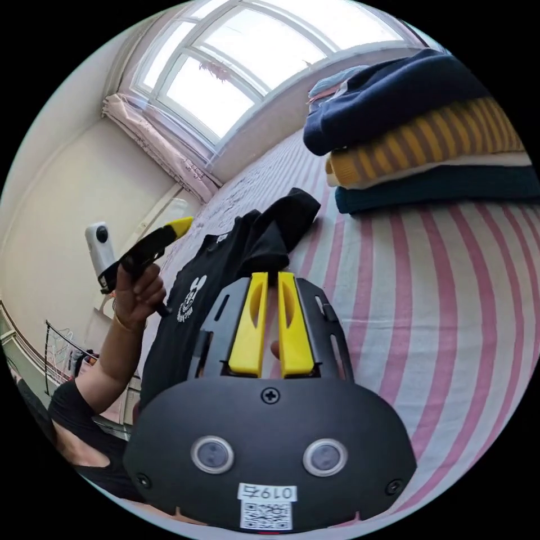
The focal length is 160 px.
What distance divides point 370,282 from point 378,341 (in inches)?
2.13

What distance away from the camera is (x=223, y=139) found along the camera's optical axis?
1360 millimetres

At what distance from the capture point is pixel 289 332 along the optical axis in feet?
0.241

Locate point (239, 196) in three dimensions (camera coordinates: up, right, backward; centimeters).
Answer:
(39.5, -16.5, -74.0)

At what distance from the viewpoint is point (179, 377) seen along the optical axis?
9.99 inches

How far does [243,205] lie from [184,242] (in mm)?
986

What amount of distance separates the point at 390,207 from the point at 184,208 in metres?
2.247

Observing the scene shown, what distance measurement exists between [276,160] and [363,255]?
801 millimetres

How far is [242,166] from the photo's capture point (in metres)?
1.537

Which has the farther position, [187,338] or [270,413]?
[187,338]

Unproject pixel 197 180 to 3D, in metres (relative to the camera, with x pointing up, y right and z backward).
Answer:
(1.190, -0.953, -1.665)

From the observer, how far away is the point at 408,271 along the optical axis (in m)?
0.106

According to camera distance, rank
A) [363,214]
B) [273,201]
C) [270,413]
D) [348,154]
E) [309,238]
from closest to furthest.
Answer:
[270,413] → [348,154] → [363,214] → [309,238] → [273,201]

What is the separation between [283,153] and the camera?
2.271 ft

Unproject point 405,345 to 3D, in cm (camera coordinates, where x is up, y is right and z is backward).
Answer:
(-5.1, 9.5, -8.1)

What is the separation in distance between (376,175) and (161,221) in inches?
85.26

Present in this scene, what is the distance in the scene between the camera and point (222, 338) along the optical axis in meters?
0.068

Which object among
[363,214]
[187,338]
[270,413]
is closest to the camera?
[270,413]

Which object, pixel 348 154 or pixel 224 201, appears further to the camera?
pixel 224 201

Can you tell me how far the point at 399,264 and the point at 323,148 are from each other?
0.437 feet

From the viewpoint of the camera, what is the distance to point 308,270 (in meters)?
0.189

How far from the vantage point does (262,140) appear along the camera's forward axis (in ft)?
3.947

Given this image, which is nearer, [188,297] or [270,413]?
[270,413]
